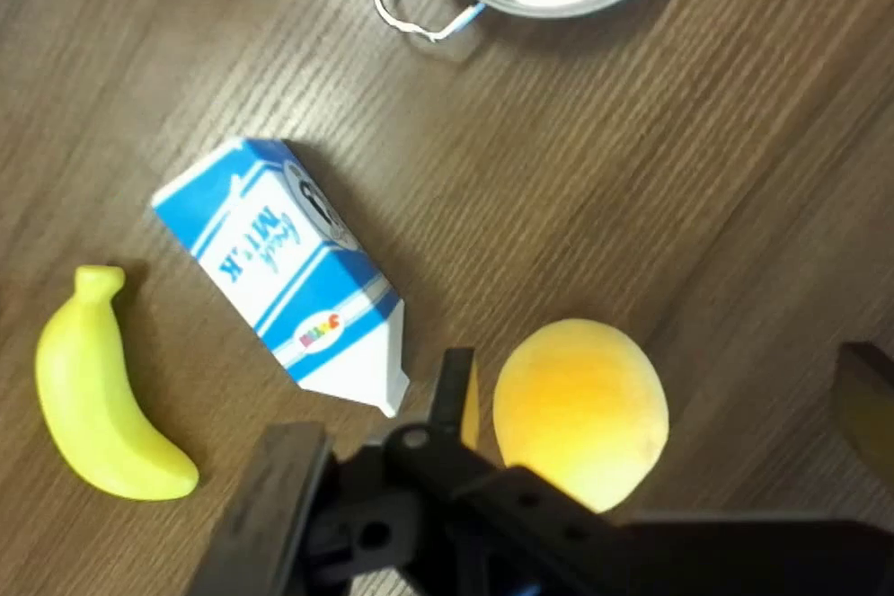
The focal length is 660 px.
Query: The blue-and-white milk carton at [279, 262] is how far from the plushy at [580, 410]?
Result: About 0.109 m.
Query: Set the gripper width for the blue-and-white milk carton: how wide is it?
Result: That'd be about 0.046 m.
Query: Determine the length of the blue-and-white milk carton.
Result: close to 0.105 m
